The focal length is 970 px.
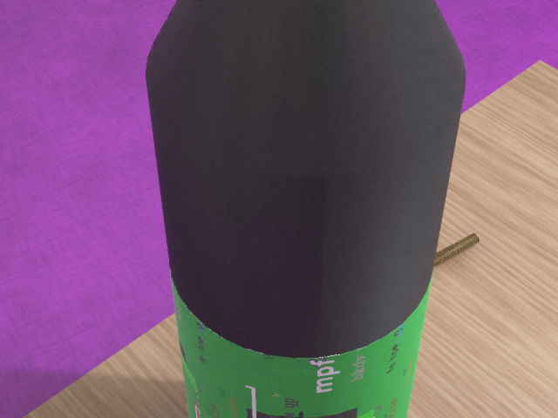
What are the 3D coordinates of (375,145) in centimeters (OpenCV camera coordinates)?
(2.4, -1.6, 23.9)

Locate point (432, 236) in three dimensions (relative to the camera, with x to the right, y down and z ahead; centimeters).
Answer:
(4.5, 0.8, 28.7)

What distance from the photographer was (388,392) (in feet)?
1.081

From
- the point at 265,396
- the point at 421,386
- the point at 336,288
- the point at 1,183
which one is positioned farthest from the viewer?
the point at 1,183

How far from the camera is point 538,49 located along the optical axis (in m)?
0.654

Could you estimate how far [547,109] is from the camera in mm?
610

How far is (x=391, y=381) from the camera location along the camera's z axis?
0.326 m

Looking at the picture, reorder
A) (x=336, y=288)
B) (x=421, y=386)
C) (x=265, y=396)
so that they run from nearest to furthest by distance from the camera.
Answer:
(x=336, y=288)
(x=265, y=396)
(x=421, y=386)

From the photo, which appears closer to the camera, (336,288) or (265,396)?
(336,288)

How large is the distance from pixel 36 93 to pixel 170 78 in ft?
1.297

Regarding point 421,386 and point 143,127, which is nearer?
point 421,386

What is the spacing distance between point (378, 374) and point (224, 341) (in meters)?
0.052

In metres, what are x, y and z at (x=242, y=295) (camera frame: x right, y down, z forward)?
(-0.010, 0.025, 0.279)

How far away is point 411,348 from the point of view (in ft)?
1.070

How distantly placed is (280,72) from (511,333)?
30.1cm

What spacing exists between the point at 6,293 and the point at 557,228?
30.1cm

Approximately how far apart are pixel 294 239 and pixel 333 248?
11mm

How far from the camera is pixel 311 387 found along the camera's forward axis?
307mm

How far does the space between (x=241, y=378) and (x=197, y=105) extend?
0.105 meters

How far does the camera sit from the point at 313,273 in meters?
0.266

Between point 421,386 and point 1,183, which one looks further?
point 1,183

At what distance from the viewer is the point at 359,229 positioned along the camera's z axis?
0.256 m

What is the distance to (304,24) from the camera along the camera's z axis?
0.227 meters
